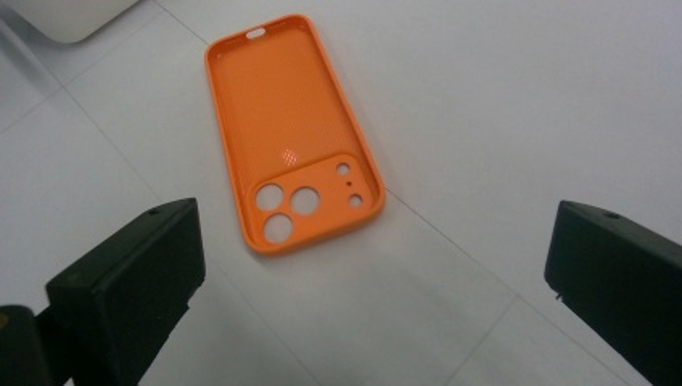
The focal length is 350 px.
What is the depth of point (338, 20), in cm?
23.9
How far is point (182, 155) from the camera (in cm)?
21.3
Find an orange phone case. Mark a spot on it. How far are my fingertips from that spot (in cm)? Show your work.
Where the fingertips would meet: at (368, 213), depth ≈ 11.2 cm
Orange phone case: at (296, 150), depth ≈ 20.3 cm
Forward = object depth - fingertip depth = 20.3 - 11.2 = 9.1 cm
Right of the fingertips ≈ -3.4 cm
Down from the fingertips ≈ -3.1 cm
Distance = √(forward² + right² + down²) = √(9.1² + (-3.4)² + (-3.1)²) = 10.2 cm
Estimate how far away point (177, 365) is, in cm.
17.0
